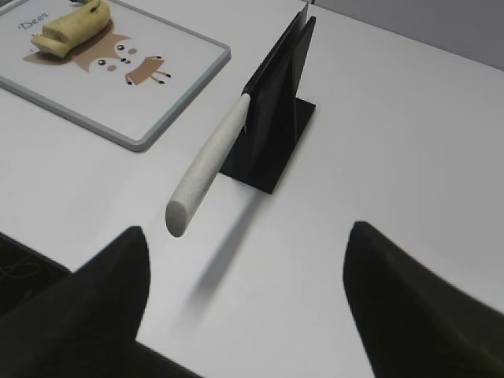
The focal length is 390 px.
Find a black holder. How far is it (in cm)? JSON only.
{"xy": [276, 118], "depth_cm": 43.2}
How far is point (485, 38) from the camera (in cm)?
60.1
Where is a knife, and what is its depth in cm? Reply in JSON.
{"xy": [207, 164], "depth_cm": 28.8}
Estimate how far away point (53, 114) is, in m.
0.454
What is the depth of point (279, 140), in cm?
46.6
